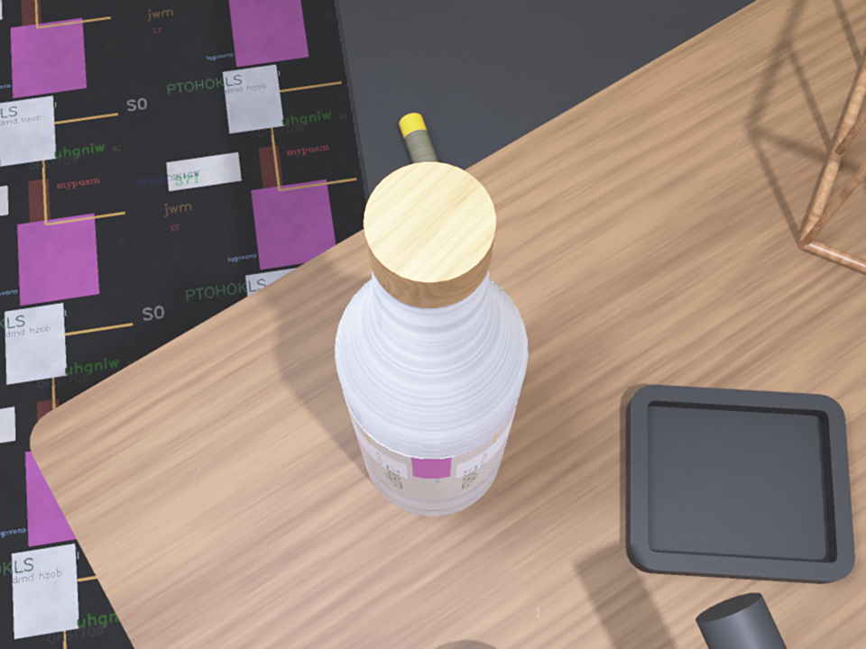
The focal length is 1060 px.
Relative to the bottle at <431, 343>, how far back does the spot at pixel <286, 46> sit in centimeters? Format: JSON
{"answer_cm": 135.2}
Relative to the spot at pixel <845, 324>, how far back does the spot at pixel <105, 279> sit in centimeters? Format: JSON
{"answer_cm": 102.3}
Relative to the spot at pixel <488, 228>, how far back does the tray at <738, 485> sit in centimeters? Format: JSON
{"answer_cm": 21.0}
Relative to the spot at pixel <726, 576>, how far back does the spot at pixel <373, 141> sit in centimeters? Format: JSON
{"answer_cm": 7.5}
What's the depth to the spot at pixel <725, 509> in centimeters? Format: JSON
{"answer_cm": 44.6}
